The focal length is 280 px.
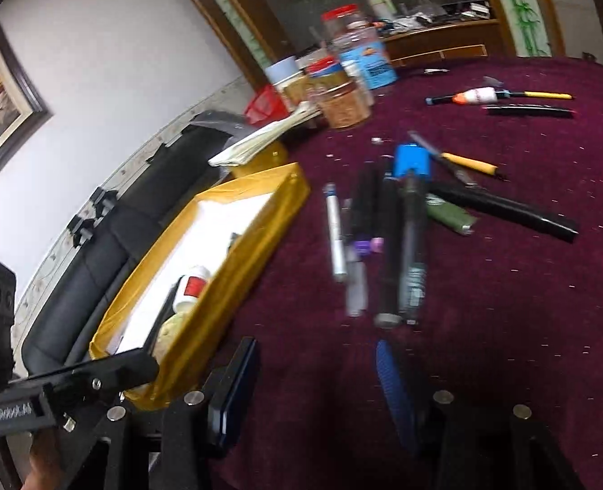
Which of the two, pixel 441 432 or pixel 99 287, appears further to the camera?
pixel 99 287

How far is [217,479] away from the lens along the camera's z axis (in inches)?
5.57

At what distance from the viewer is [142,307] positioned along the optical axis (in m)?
0.36

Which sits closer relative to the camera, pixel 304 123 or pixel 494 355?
pixel 494 355

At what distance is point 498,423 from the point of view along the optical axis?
0.172ft

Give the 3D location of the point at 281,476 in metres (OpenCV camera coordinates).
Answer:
(-0.015, 0.143, 0.128)

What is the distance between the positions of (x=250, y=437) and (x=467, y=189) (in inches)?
10.42

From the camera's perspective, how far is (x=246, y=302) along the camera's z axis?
0.869ft

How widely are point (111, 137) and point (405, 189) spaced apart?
1.61m

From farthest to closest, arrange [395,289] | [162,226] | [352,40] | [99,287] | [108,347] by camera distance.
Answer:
1. [162,226]
2. [99,287]
3. [352,40]
4. [108,347]
5. [395,289]

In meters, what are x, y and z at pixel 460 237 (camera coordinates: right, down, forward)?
(0.124, -0.008, 0.192)

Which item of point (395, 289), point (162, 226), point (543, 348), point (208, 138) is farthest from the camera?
point (208, 138)

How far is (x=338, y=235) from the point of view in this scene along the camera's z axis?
0.26 m

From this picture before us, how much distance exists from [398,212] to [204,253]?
26.8 centimetres

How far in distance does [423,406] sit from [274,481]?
0.13 meters

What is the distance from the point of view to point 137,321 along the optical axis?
1.114 feet

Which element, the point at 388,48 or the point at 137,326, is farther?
the point at 388,48

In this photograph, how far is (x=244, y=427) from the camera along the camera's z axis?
167mm

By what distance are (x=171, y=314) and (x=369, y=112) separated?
45.4 cm

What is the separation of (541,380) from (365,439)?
0.352ft

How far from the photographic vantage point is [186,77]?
1472 millimetres

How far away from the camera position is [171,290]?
0.33 metres

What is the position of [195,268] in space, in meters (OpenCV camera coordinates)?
(-0.118, 0.024, 0.291)
